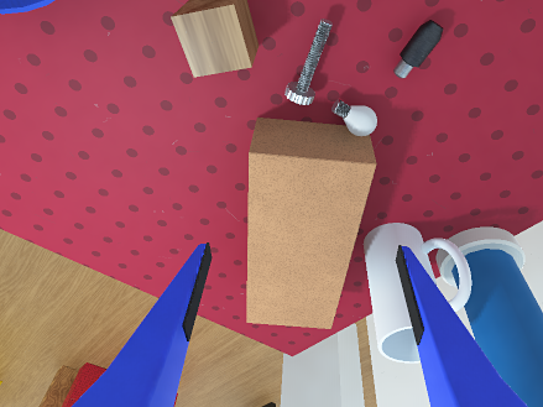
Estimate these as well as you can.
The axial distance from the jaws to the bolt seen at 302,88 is 0.19 m.
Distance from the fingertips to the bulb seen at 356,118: 0.19 m.
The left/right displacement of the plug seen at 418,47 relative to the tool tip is 0.08 m to the right.
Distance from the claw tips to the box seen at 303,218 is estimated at 0.20 m.
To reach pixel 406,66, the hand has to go right.
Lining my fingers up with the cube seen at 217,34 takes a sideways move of 0.06 m to the left.
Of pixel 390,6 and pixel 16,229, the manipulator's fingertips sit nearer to pixel 390,6.
